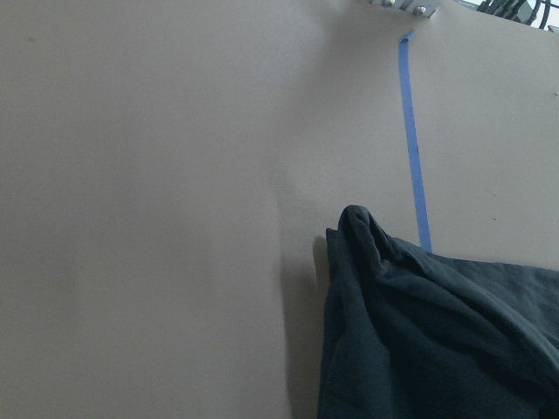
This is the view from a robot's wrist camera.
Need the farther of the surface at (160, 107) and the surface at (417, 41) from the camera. surface at (417, 41)
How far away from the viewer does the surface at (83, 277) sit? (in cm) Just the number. 22.8
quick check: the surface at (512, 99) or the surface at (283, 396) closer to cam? surface at (283, 396)
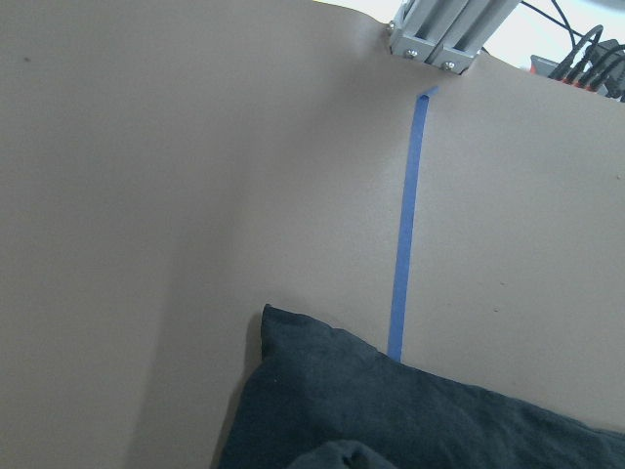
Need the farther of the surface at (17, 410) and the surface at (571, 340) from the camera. surface at (571, 340)
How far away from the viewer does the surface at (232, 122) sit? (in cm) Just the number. 32.1
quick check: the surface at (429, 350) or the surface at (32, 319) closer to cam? surface at (32, 319)
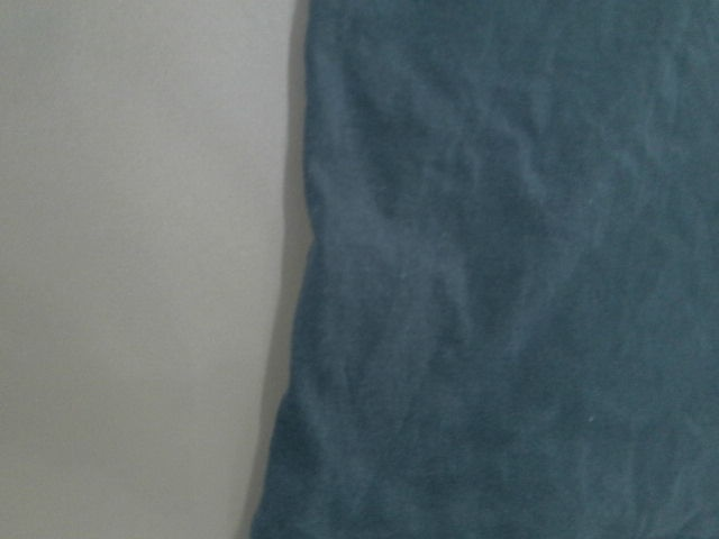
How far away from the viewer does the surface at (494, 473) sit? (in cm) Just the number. 17.9
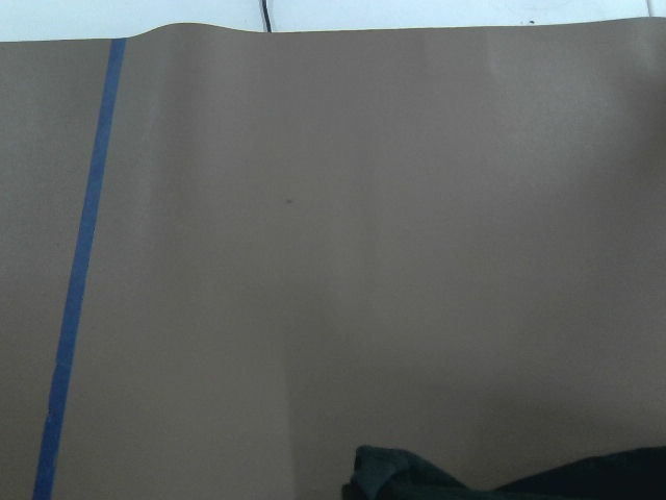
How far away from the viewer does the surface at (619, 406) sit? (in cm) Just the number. 24.0
